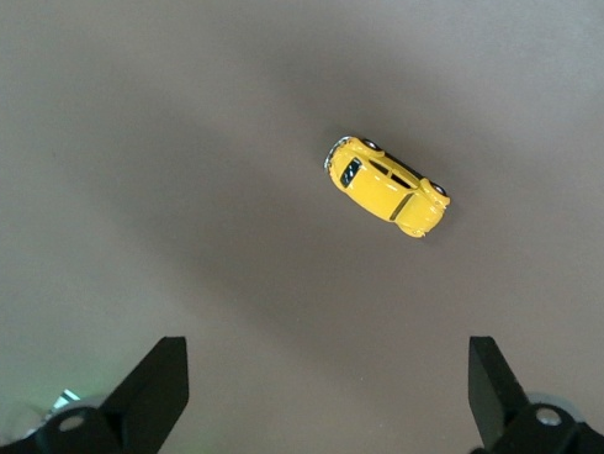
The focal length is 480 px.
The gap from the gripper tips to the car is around 225 millimetres.
